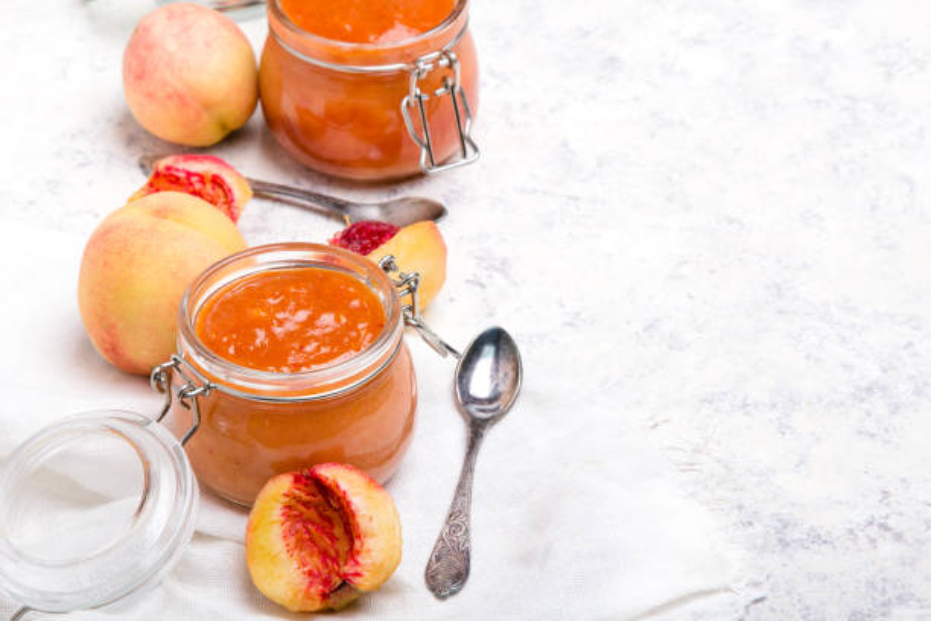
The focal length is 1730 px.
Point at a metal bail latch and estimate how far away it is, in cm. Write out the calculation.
Position in the image: (458, 110)
Edge pixels: (434, 60), (446, 168)
Size in pixels = √((446 − 434)² + (168 − 60)²) = 109 px
True size ≈ 5.2 cm
Distance from the camera = focal length × true size / size in pixels = 1730 × 5.2 / 109 = 82.5 cm
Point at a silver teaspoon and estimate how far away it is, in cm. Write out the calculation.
Position in the image: (336, 204)
Edge pixels: (139, 165), (440, 216)
Size in pixels = √((440 − 139)² + (216 − 165)²) = 305 px
True size ≈ 14.8 cm
Distance from the camera = focal length × true size / size in pixels = 1730 × 14.8 / 305 = 83.9 cm
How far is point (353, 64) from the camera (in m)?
0.799
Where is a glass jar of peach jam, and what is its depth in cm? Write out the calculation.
Position in the image: (288, 396)
Edge pixels: (166, 408), (409, 356)
Size in pixels = √((409 − 166)² + (408 − 356)²) = 249 px
True size ≈ 9.5 cm
Distance from the camera = focal length × true size / size in pixels = 1730 × 9.5 / 249 = 66.0 cm
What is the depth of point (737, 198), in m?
0.857
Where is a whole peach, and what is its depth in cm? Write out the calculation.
Position in the image: (148, 274)
Edge pixels: (101, 353), (193, 197)
Size in pixels = √((193 − 101)² + (353 − 197)²) = 181 px
True size ≈ 7.5 cm
Distance from the camera = focal length × true size / size in pixels = 1730 × 7.5 / 181 = 71.7 cm
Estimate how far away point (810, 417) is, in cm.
73.4
